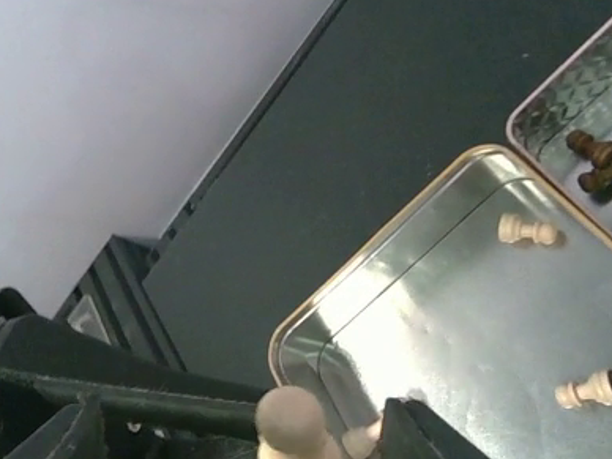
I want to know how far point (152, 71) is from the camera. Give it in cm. 52.8 centimeters
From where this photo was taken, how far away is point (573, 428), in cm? 31.7 centimeters
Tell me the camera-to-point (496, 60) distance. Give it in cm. 40.6 centimeters
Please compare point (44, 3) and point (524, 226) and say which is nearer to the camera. point (524, 226)
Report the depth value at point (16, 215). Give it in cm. 54.3 centimeters
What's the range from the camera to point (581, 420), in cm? 31.7 centimeters
